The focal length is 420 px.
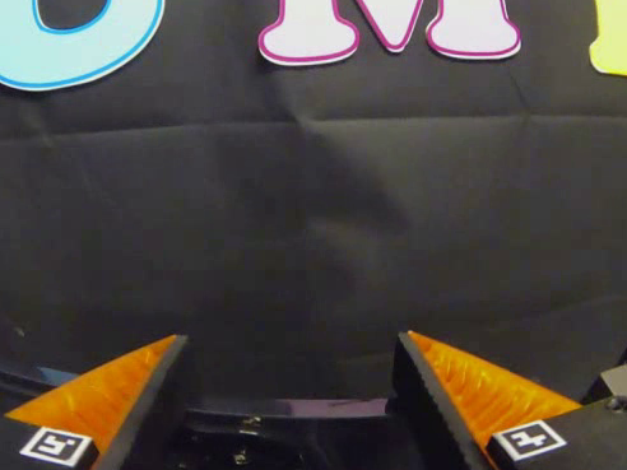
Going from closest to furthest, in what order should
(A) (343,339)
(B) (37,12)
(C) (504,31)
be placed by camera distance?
(B) (37,12) < (C) (504,31) < (A) (343,339)

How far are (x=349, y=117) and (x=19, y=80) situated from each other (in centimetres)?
42.8

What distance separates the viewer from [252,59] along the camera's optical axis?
434mm

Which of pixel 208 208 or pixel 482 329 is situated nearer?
pixel 208 208

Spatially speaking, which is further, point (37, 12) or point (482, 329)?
point (482, 329)

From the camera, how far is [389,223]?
54.1cm

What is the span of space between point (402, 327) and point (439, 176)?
267 mm

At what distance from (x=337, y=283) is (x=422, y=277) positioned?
12.3cm

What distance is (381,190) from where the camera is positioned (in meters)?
0.521

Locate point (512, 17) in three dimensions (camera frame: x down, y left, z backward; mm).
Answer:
(-324, -278, -444)

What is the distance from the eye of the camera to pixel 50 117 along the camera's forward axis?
425 millimetres

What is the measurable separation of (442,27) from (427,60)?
56 mm

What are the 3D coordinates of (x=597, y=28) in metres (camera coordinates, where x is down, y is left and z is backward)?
(-0.341, -0.452, -0.459)

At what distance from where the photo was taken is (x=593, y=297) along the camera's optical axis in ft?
2.153

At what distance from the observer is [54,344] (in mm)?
565

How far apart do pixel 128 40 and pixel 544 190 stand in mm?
615

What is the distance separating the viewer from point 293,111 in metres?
0.466

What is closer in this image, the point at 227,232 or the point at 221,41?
the point at 221,41

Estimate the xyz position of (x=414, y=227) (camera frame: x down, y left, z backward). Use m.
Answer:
(-0.009, -0.135, -0.548)

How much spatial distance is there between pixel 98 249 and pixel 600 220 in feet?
2.554

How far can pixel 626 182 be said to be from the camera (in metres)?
0.569

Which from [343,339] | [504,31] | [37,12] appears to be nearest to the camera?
[37,12]

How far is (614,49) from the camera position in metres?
0.474
